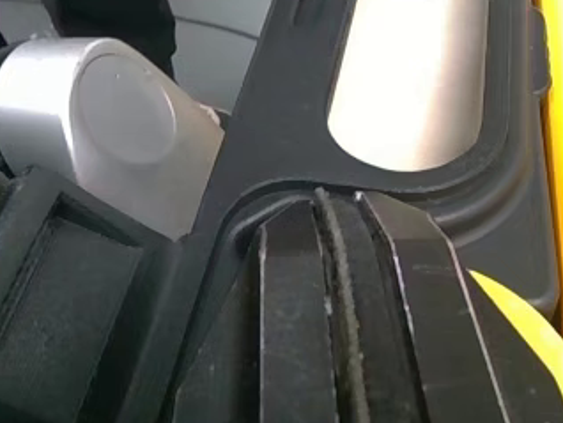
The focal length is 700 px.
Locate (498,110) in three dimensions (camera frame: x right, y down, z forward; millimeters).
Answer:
(36, -17, 114)

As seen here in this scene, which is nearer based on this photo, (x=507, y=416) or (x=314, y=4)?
(x=507, y=416)

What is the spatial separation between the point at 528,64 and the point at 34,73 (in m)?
0.237

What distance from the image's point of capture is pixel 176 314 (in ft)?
0.323

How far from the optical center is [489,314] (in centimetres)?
7.0

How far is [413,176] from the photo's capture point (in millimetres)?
108

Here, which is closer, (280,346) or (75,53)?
(280,346)

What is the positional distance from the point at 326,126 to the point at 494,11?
0.136 feet

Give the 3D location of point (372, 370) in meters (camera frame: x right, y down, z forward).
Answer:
(0.008, 0.014, 0.064)

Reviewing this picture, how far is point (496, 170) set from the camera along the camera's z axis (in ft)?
0.360

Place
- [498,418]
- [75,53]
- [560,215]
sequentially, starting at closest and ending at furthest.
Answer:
[498,418] < [560,215] < [75,53]

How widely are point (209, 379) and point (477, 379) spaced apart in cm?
2.4

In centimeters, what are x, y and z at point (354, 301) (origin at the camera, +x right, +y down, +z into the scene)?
(0.7, 0.9, 7.0)

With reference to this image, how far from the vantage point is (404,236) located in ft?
0.257

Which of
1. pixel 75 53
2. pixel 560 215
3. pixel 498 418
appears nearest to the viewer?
pixel 498 418

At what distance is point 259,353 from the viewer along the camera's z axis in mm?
66

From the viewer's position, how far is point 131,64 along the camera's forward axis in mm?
333

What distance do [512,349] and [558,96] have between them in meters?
0.075

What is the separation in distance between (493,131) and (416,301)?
5.2 centimetres

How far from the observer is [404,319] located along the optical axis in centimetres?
6.8

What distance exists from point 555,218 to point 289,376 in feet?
0.232

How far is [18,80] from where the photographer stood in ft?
0.987
